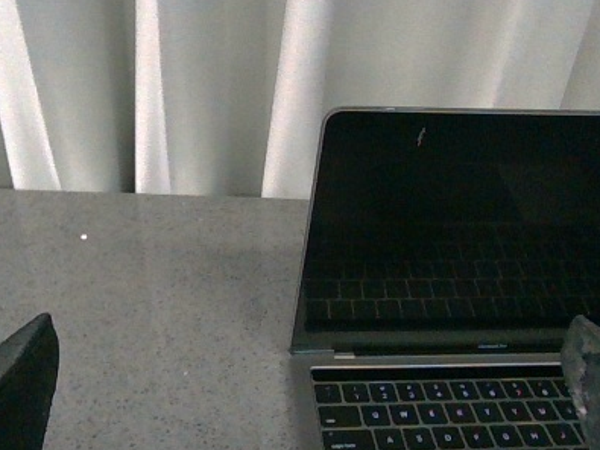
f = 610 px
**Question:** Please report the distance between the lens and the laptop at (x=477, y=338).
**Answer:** 0.448 m

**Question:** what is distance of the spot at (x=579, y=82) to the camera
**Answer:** 0.624 m

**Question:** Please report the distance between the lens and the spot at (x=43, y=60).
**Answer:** 0.512 m

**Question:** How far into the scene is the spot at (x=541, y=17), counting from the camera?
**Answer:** 0.542 m

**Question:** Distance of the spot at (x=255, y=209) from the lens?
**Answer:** 0.617 m

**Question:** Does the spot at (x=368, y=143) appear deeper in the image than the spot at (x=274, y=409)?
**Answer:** no

